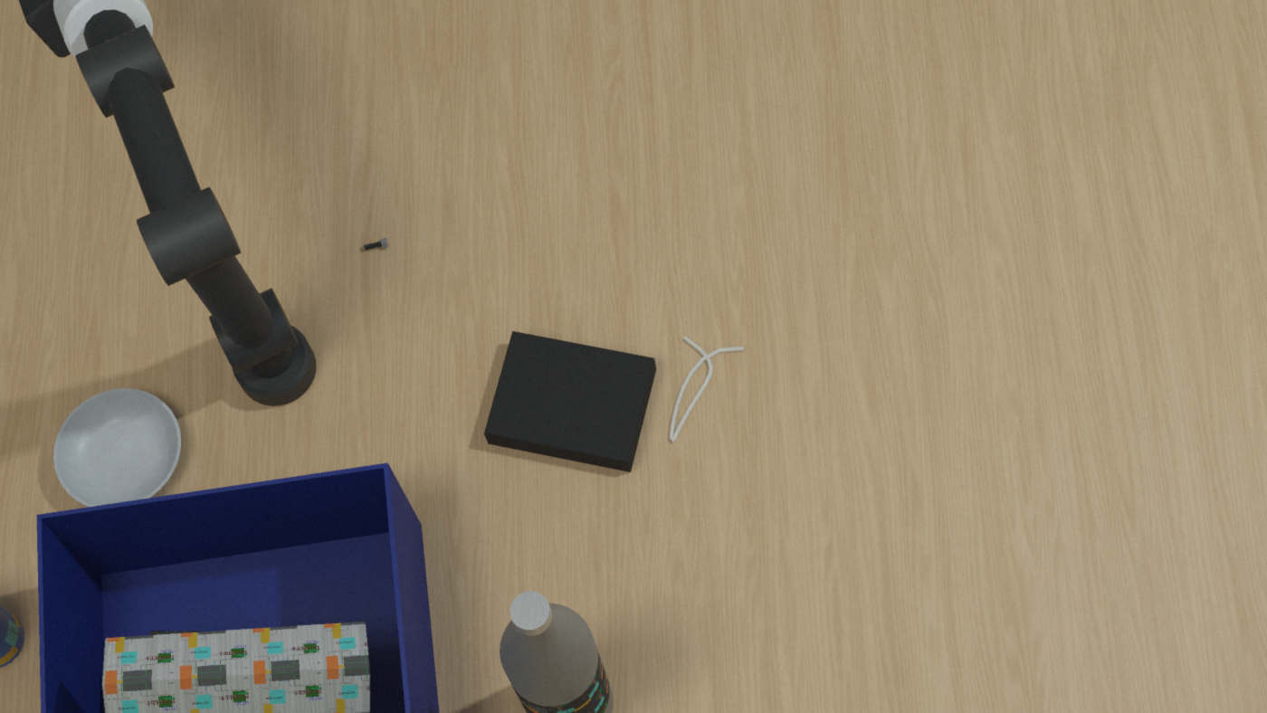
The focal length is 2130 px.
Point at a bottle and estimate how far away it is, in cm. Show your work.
Position in the image: (553, 659)
Edges: (505, 673), (594, 642)
Apparent size = √((594 - 505)² + (673 - 642)²) = 94 px
Real size ≈ 7.4 cm
Depth = focal length · real size / apparent size = 2130 · 7.4 / 94 = 167.7 cm
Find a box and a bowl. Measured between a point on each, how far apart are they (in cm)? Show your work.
Box: pixel (570, 401), depth ≈ 194.8 cm
Bowl: pixel (117, 447), depth ≈ 199.1 cm
Gap in the image plane ≈ 42.8 cm
Depth gap = 199.1 - 194.8 = 4.3 cm
Distance = √(gap in the image plane² + depth gap²) = √(42.8² + 4.3²) = 43.0 cm
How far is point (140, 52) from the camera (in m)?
1.728
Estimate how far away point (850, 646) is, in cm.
187.1
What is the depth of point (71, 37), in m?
1.795
